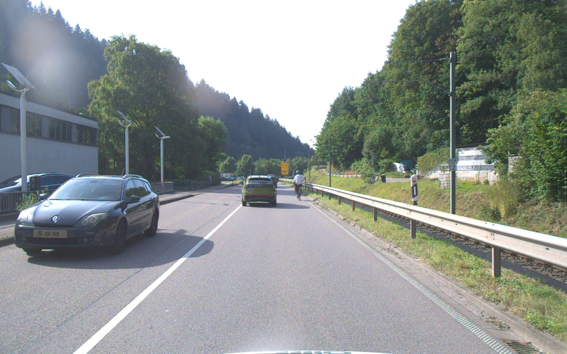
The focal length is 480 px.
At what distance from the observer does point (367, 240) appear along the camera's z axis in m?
11.4

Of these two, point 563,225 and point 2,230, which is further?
point 563,225

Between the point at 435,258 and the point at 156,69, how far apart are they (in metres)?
46.3

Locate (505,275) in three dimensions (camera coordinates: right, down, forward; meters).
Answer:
(3.16, 1.41, 6.95)

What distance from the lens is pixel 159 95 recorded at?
51.3m

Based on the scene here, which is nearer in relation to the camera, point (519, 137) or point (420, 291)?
point (420, 291)

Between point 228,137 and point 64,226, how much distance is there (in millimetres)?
64546

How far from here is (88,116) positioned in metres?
46.8

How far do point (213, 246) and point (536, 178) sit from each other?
1628 centimetres

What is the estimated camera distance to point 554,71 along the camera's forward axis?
55.0 meters

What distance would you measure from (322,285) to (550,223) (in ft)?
52.4

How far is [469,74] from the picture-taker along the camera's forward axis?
218ft

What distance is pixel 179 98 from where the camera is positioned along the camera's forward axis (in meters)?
50.8

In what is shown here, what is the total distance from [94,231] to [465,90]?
70950 millimetres

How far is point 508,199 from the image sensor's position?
22.4 meters

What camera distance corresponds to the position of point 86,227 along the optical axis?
9175mm

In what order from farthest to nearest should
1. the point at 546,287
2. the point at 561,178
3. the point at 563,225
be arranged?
the point at 561,178 → the point at 563,225 → the point at 546,287

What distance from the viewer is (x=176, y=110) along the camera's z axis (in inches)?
1964

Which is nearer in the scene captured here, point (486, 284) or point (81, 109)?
point (486, 284)

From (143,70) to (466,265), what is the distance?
1814 inches

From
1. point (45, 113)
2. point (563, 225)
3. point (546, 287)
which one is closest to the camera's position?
point (546, 287)

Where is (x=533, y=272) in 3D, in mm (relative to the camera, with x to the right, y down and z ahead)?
(3720, 1429, 7235)

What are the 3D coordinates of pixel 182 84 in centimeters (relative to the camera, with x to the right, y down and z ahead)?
(-1184, -962, 5369)
